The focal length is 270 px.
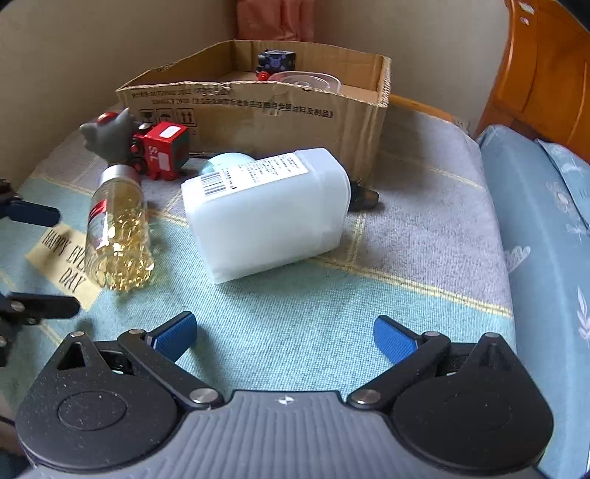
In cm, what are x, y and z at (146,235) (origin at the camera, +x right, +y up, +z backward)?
(-9.0, 1.1, -15.9)

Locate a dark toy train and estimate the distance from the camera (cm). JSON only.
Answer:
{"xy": [277, 63], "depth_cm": 30.4}

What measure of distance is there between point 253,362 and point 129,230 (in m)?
0.11

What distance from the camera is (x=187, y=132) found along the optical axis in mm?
204

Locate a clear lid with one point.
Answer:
(306, 81)

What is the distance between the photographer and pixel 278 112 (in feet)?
0.61

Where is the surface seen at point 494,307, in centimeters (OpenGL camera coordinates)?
(15.2, -4.0, -15.6)

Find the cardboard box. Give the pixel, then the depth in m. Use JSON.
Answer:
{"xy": [258, 114], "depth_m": 0.192}

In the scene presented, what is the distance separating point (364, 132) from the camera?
177 mm

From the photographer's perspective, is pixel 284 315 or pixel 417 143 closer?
pixel 284 315

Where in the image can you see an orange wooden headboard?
[546,74]

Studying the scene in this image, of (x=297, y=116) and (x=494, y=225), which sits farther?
(x=494, y=225)

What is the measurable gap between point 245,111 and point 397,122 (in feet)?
0.72

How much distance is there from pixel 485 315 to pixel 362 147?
15.2 centimetres

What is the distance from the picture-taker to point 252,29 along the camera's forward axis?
2.057 ft

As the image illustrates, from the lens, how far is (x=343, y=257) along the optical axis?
0.590 feet

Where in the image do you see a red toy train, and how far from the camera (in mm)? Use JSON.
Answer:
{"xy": [162, 151], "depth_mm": 193}

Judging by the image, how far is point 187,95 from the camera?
19.1 centimetres

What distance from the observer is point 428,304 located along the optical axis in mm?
159

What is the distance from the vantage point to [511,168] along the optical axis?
1.703ft

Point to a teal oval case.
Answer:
[229,160]

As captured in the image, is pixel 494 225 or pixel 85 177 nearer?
pixel 494 225

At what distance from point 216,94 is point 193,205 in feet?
0.40
